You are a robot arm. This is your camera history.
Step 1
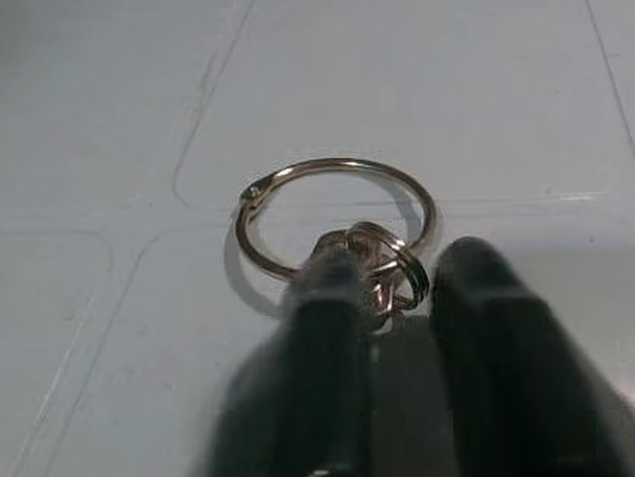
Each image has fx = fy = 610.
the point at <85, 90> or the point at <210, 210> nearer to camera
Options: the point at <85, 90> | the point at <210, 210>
the point at <210, 210>
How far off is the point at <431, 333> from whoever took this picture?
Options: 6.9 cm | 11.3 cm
11.3 cm
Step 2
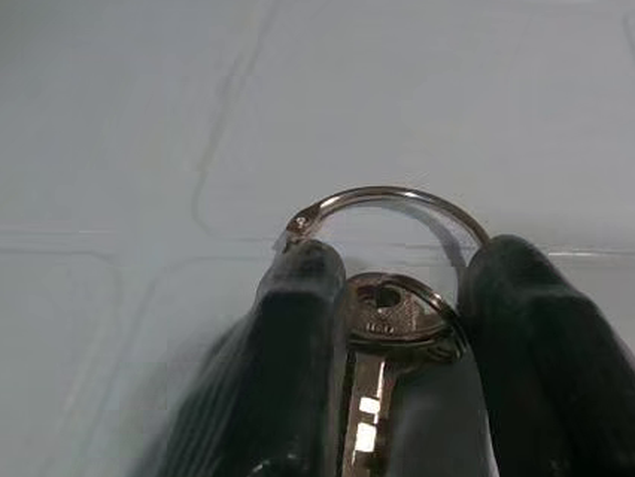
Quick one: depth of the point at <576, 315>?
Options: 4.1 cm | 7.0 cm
7.0 cm
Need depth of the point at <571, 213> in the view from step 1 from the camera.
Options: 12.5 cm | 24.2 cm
12.5 cm
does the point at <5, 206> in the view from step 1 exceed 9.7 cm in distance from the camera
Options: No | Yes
Yes
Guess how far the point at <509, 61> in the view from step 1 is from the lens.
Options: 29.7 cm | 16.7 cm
16.7 cm
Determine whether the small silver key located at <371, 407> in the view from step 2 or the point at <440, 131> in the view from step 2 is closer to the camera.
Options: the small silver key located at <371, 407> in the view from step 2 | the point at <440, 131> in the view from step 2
the small silver key located at <371, 407> in the view from step 2
